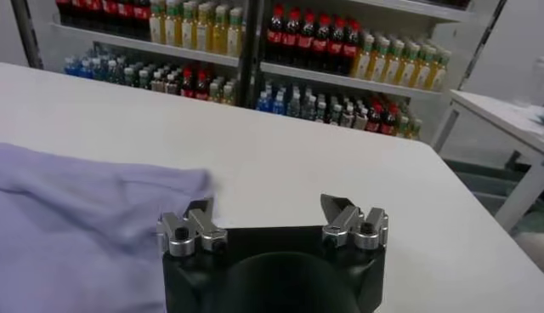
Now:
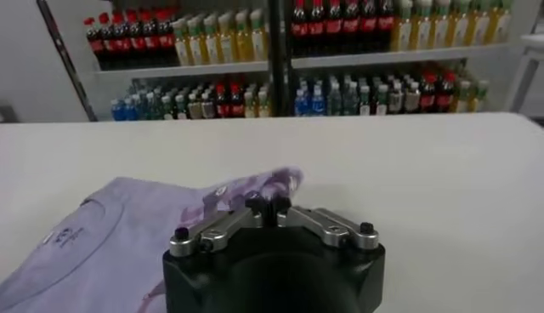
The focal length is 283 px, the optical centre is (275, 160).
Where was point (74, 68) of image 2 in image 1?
[29, 13]
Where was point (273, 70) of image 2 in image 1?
[242, 68]
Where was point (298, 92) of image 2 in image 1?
[262, 94]
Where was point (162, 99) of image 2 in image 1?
[125, 70]
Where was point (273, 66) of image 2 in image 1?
[243, 65]
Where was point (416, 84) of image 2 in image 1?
[366, 110]
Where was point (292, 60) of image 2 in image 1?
[262, 63]
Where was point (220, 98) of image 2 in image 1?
[185, 82]
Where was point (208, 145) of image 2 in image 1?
[172, 117]
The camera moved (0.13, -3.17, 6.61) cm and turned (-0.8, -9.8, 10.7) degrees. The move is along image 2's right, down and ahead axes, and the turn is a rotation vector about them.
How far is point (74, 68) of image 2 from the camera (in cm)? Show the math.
In image 1: (29, 13)
Lens distortion: small
Corrected for the turn = (29, 13) rotated by (0.8, 9.8, -10.7) degrees = (83, 65)
Parallax in x = 83 - 74 = 9 px, too small to triangulate
Estimated depth ≈ 130.9 cm
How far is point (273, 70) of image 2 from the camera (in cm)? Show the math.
In image 1: (242, 68)
Lens distortion: small
Corrected for the turn = (242, 68) rotated by (0.8, 9.8, -10.7) degrees = (273, 68)
Parallax in y = 68 - 70 = -2 px, too small to triangulate
Estimated depth ≈ 120.1 cm
